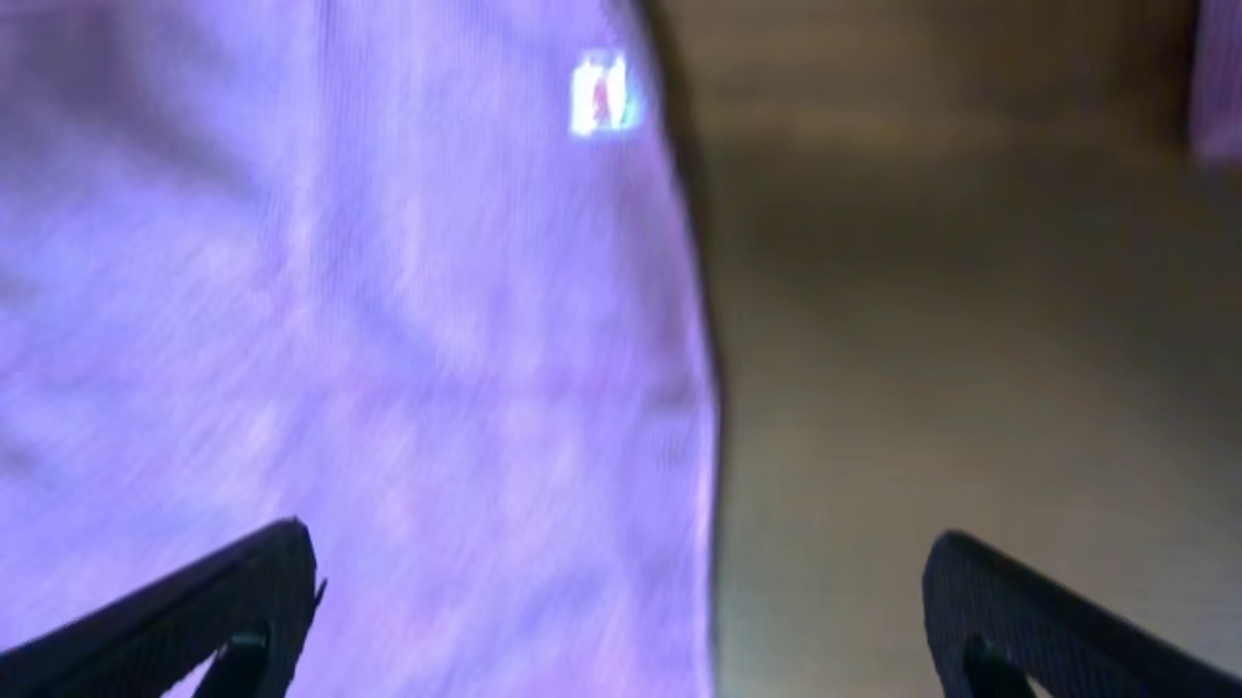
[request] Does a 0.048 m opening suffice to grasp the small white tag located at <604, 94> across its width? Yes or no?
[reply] yes
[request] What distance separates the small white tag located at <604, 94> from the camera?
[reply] about 21 cm
